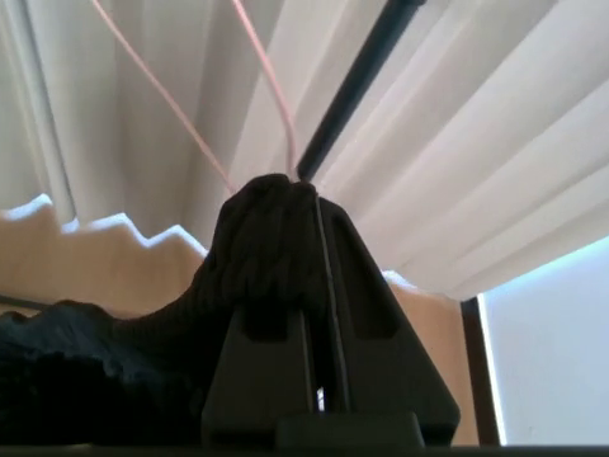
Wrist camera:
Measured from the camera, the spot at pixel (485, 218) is 1158 mm away.
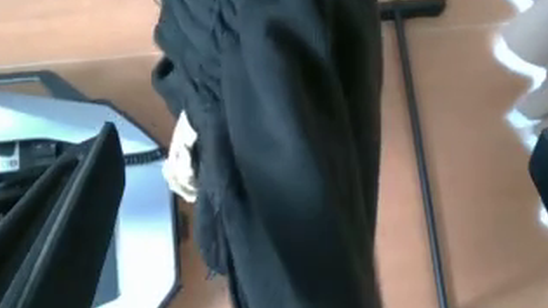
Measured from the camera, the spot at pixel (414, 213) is 1273 mm away.
